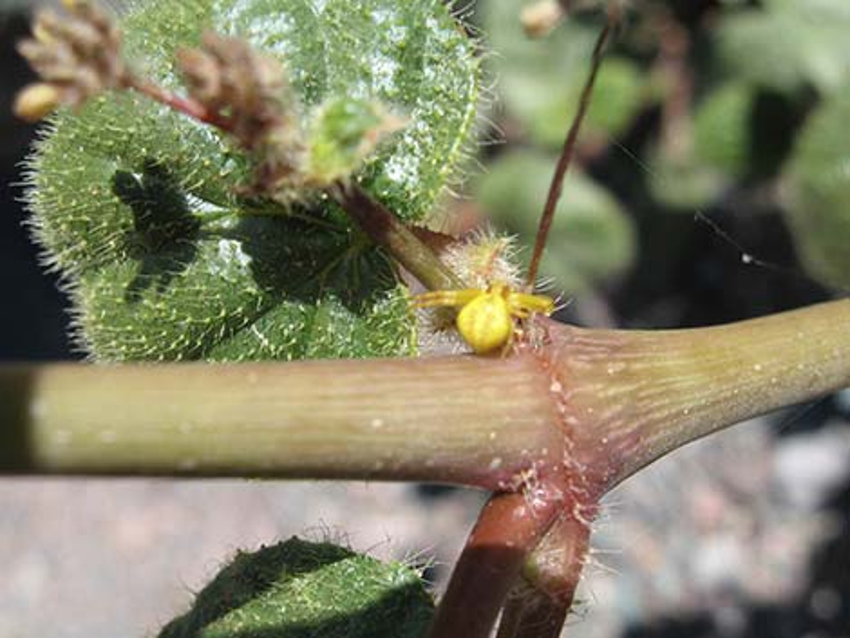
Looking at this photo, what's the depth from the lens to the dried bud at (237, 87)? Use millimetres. 166 millimeters.
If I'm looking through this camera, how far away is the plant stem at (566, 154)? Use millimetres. 188 millimeters.
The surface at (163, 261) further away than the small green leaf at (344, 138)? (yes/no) Yes.
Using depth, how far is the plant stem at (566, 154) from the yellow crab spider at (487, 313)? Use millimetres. 16 millimeters.
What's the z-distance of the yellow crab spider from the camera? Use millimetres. 186 millimeters.
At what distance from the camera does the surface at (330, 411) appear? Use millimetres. 166 millimeters.
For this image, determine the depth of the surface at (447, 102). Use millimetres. 212 millimeters.
